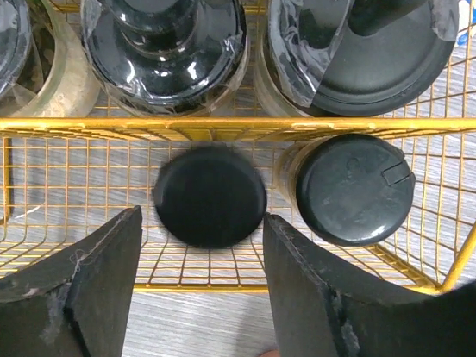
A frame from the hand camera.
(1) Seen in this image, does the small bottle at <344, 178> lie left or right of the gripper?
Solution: right
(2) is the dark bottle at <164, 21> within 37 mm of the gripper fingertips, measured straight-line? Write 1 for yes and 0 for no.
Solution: 0
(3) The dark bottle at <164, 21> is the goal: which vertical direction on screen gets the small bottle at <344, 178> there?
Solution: up
